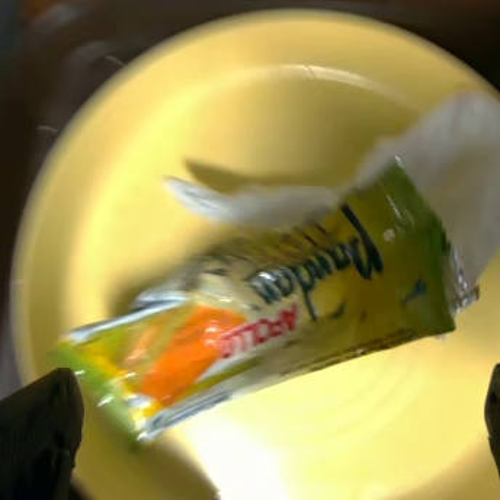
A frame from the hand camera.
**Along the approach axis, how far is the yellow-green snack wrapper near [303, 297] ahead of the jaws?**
4.6cm.

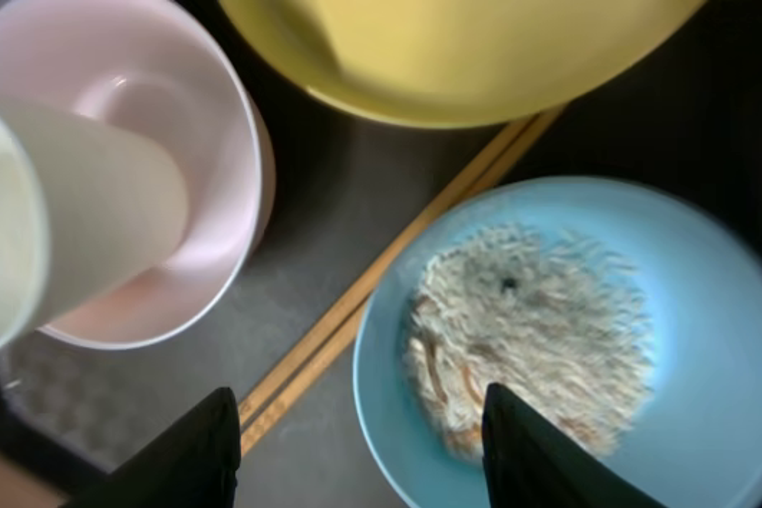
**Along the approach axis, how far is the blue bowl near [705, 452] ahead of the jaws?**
3.7cm.

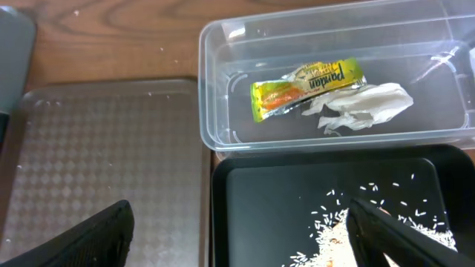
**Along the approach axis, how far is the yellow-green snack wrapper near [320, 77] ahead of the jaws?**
21.7cm.

